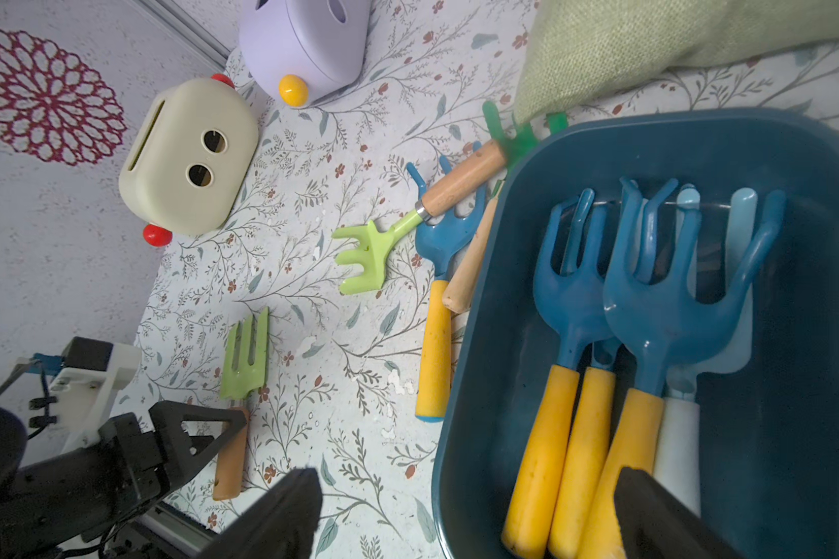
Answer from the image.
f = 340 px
| the lime-green rake near column 245, row 374 along-axis offset from the fingertips (m) | 0.240 |
| fingertip-to-lime-green rake near column 245, row 374 lateral offset (m; count right as positive) | -0.250 |
